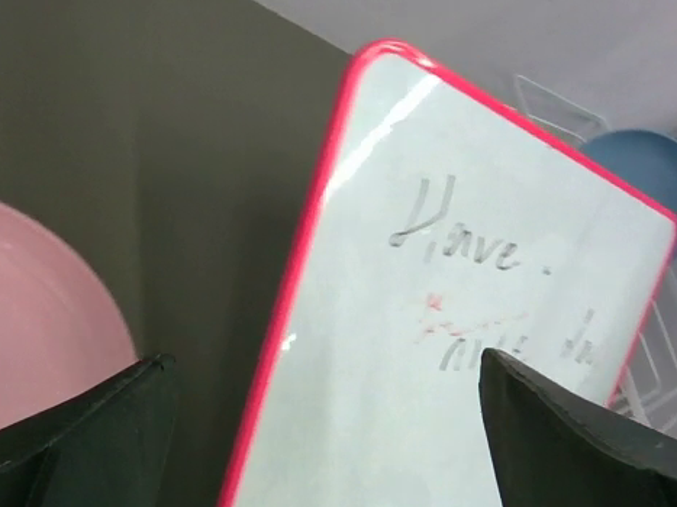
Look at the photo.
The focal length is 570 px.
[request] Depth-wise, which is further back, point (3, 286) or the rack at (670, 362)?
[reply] The rack at (670, 362)
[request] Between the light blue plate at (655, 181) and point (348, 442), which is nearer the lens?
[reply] Point (348, 442)
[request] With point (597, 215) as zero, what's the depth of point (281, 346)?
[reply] About -15.7 cm
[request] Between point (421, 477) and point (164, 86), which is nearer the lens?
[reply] Point (421, 477)
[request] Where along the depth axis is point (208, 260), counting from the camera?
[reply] About 39.4 cm
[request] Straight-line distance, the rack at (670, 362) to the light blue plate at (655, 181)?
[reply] About 28.8 cm
